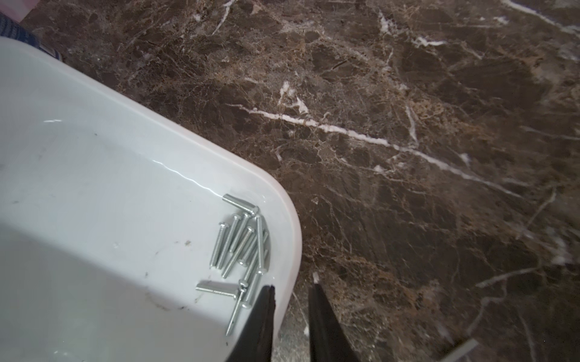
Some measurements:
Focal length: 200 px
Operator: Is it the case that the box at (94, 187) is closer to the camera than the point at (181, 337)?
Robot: no
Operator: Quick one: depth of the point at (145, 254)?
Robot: 17.5 cm
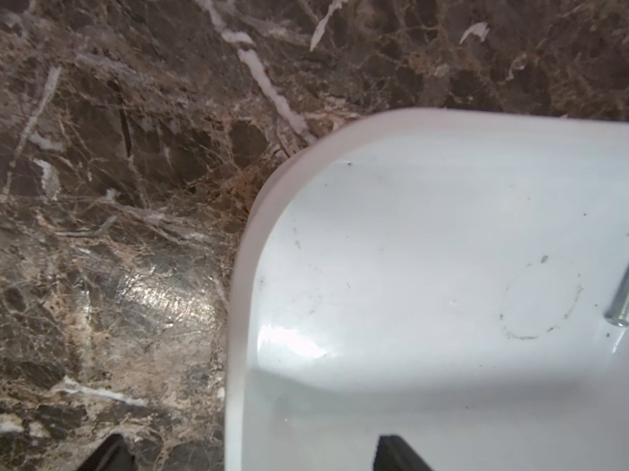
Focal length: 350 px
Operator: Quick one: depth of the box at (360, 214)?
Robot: 16.7 cm
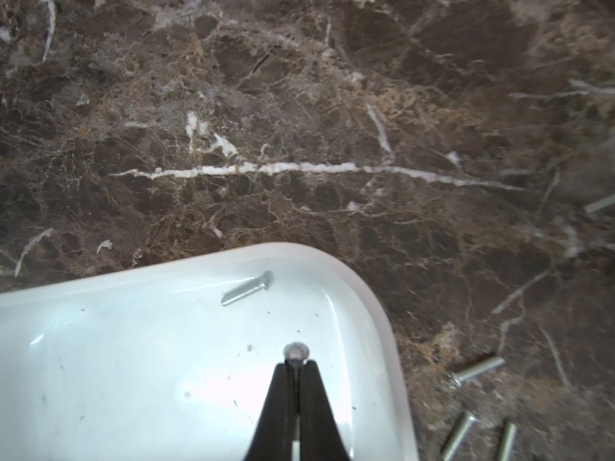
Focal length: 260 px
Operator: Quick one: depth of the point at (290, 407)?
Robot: 7.9 cm
